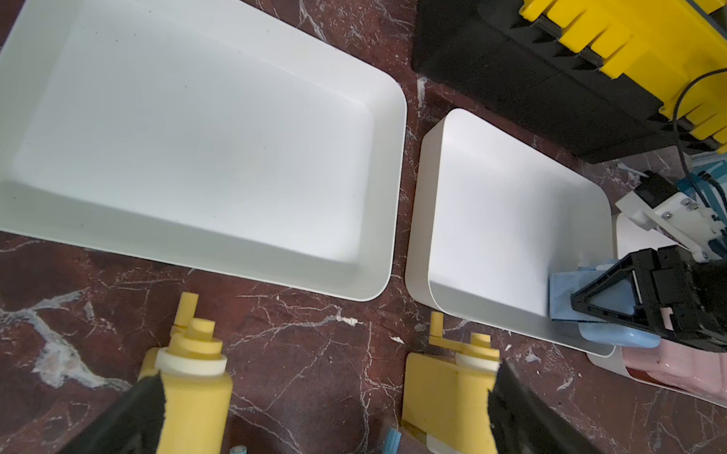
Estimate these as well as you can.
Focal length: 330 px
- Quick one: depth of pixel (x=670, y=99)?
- 343 mm
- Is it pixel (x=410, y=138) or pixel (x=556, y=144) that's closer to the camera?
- pixel (x=410, y=138)
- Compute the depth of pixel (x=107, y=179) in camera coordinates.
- 208 mm
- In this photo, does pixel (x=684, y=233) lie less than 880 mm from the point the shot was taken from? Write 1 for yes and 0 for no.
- 1
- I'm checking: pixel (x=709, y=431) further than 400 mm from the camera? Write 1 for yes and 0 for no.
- 1
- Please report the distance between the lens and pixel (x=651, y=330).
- 331 mm
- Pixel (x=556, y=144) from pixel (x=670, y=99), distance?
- 140 mm
